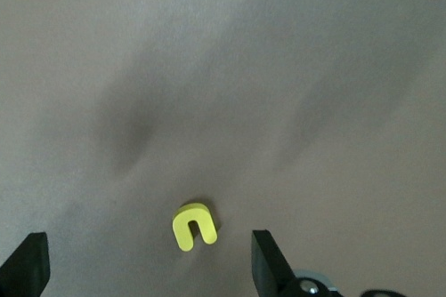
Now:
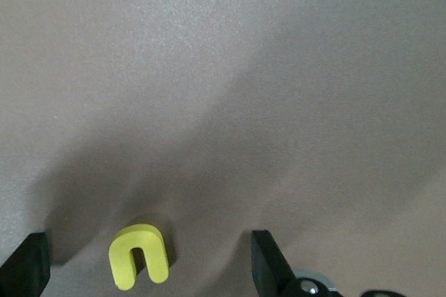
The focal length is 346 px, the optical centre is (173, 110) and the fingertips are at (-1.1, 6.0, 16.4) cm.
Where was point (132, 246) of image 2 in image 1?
[189, 219]
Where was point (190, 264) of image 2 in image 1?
[232, 228]
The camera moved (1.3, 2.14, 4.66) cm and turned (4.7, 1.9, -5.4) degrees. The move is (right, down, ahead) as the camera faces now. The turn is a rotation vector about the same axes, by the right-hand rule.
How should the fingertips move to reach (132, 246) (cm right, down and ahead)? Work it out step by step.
In image 1: (189, 219)
Lens distortion: small
With the camera's turn undone = (189, 219) rotated by (-4.7, -1.9, 5.4) degrees = (166, 252)
Shift in x = 166 - 132 = 34 px
Pixels from centre = 166 - 173 = -7 px
Depth = (focal length × move right - pixels from centre × move ahead) / shift = (346 × 1.3 - (-7) × 4.66) / 34 = (449.8 - (-32.62)) / 34 = 482.42 / 34 = 14.2 cm
Right of the camera = (x - centre x) × depth / focal length = (132 - 173) × 14.2 / 346 = -1.7 cm
Down from the camera = (y - centre y) × depth / focal length = (246 - 110) × 14.2 / 346 = 5.6 cm
Offset = (right, down, depth) - fingertips = (-1.7, 5.6, 14.2) - (-1.1, 6.0, 16.4) = (-0.6, -0.4, -2.2) cm
Is that point where the fingertips would close? yes
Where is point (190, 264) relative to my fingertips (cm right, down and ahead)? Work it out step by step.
In image 1: (232, 228)
Lens distortion: small
With the camera's turn undone = (232, 228) rotated by (-4.7, -1.9, 5.4) degrees = (209, 265)
Shift in x = 209 - 190 = 19 px
Pixels from centre = 209 - 173 = 36 px
Depth = (focal length × move right - pixels from centre × move ahead) / shift = (346 × 1.3 - 36 × 4.66) / 19 = (449.8 - 167.76) / 19 = 282.04 / 19 = 14.8 cm
Right of the camera = (x - centre x) × depth / focal length = (190 - 173) × 14.8 / 346 = 0.7 cm
Down from the camera = (y - centre y) × depth / focal length = (264 - 110) × 14.8 / 346 = 6.6 cm
Offset = (right, down, depth) - fingertips = (0.7, 6.6, 14.8) - (-1.1, 6.0, 16.4) = (1.8, 0.6, -1.6) cm
Is that point where the fingertips would close? yes
